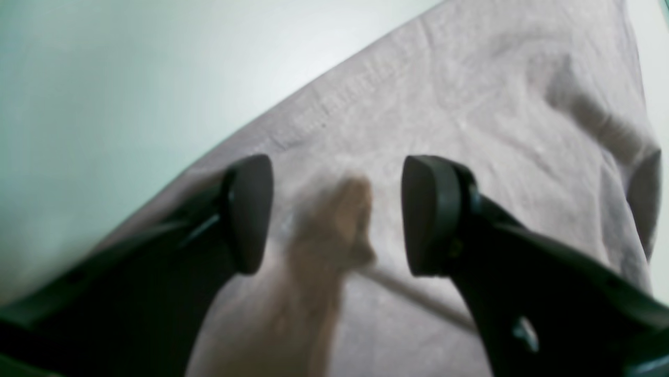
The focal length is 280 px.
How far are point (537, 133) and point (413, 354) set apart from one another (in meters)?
0.16

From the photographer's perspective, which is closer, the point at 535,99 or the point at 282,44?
the point at 282,44

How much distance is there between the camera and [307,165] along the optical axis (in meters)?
0.13

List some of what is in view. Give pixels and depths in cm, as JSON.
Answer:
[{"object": "t-shirt", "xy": [443, 104], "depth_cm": 15.7}]

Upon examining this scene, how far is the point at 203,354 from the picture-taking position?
0.12 meters

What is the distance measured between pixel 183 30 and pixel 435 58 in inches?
4.81

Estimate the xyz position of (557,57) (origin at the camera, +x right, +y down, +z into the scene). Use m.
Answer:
(0.143, -0.088, 0.185)

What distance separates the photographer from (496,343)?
0.07 metres

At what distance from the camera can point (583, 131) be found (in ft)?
0.66

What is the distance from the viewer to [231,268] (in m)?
0.09

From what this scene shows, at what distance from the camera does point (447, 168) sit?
0.275ft

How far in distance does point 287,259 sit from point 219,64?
90mm

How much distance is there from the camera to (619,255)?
0.22 m

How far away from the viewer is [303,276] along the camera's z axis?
0.443 feet

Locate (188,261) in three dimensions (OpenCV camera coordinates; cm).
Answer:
(-3.6, 1.7, 6.8)

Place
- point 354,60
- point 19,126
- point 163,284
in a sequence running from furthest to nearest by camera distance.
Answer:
point 354,60, point 19,126, point 163,284

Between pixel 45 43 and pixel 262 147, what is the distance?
0.08m

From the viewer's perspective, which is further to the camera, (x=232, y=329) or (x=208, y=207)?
(x=232, y=329)
